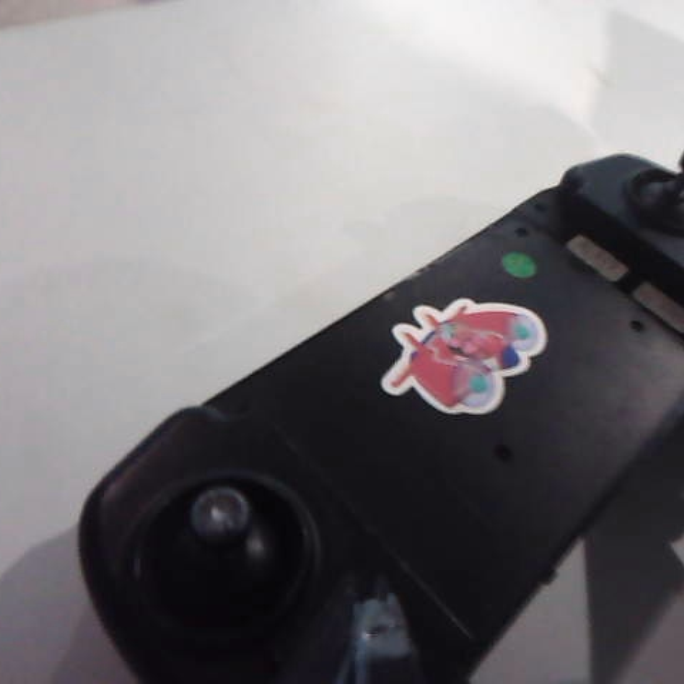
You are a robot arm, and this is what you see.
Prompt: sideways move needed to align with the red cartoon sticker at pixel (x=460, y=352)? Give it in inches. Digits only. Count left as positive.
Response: -0.7

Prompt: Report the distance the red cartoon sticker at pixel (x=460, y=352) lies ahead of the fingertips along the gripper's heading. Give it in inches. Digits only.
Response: 3.1

